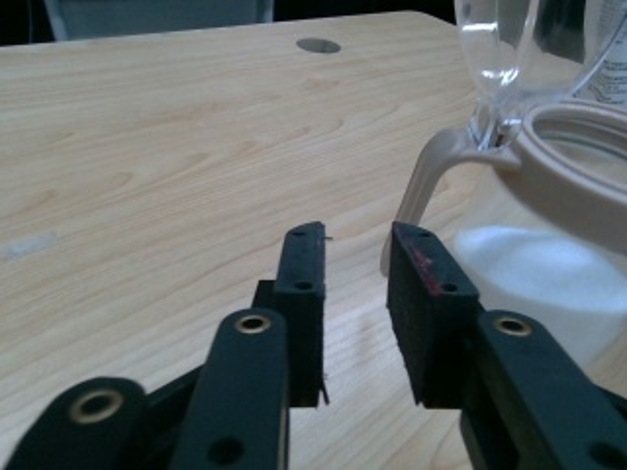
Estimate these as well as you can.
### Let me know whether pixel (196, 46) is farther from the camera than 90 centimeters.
No

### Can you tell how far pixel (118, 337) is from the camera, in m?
Around 0.175 meters

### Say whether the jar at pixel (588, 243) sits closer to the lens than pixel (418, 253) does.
No

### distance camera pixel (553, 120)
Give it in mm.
Around 171 millimeters

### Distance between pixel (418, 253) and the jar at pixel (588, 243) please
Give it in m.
Around 0.080 meters

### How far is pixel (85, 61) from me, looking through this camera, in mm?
Around 368 millimeters

